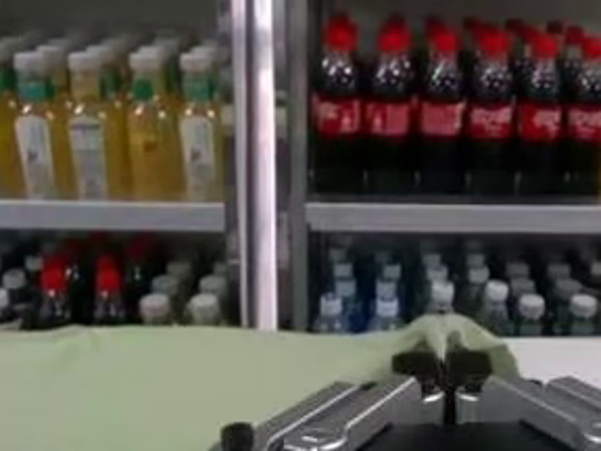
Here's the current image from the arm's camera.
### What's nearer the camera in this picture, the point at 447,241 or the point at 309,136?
the point at 309,136

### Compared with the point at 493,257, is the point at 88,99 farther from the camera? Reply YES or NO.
NO

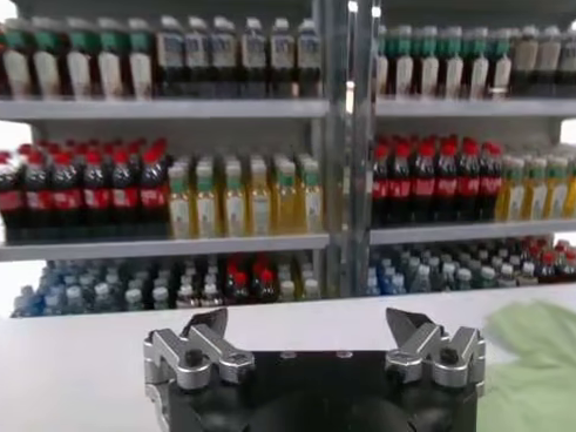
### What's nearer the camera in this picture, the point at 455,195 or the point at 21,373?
the point at 21,373

